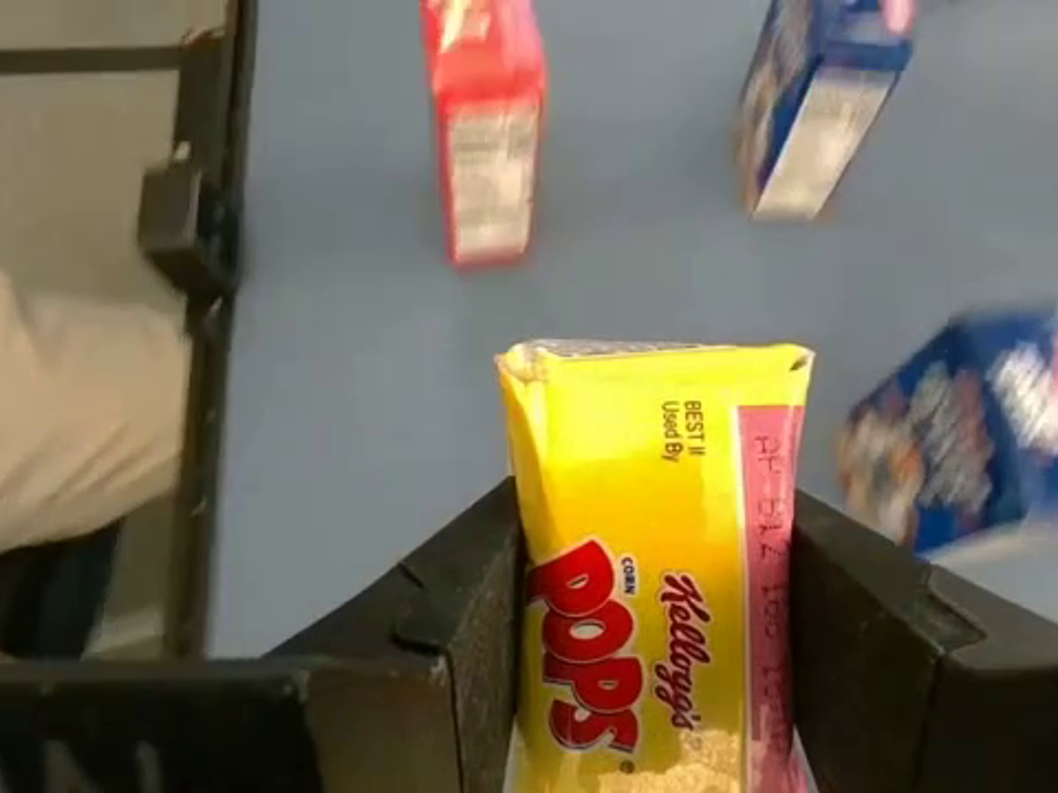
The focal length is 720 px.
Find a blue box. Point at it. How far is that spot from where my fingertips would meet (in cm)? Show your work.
Where the fingertips would meet: pixel (654, 518), depth ≈ 10.9 cm
Blue box: pixel (984, 443), depth ≈ 23.5 cm
Forward = object depth - fingertip depth = 23.5 - 10.9 = 12.6 cm
Right of the fingertips ≈ 12.1 cm
Down from the fingertips ≈ -0.3 cm
Distance = √(forward² + right² + down²) = √(12.6² + 12.1² + (-0.3)²) = 17.5 cm
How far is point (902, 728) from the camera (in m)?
0.065
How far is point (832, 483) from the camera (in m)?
0.344
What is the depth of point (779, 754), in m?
0.086
